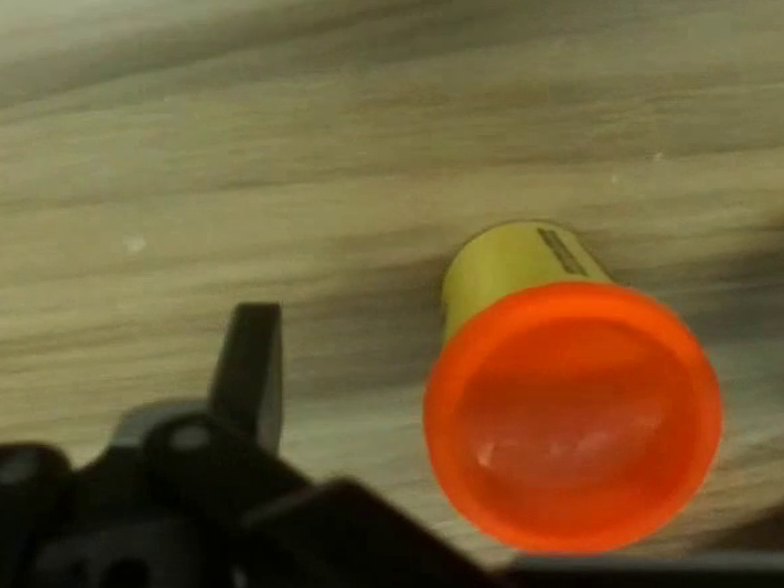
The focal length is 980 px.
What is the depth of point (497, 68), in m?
0.202
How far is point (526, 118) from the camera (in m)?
0.205
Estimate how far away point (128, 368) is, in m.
0.224
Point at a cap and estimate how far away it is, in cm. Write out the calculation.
Position in the image: (573, 414)
Endpoints: (424, 417), (720, 417)
Size in the image = 720 - 424 = 296 px
Real size: about 5.0 cm
Depth = focal length * real size / size in the image = 980 * 5.0 / 296 = 16.6 cm
